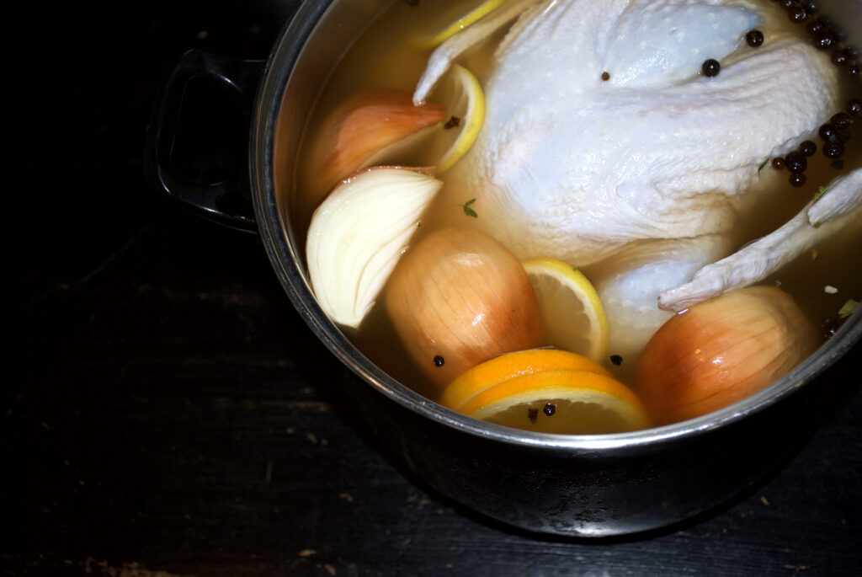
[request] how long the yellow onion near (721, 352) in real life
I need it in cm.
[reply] End to end, the yellow onion near (721, 352) spans about 8.1 centimetres.
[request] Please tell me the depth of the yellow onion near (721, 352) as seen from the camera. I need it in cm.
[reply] Along the camera's viewing axis, the yellow onion near (721, 352) is 51.1 centimetres out.
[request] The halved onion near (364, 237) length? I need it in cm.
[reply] In real life, the halved onion near (364, 237) is about 7.7 centimetres long.
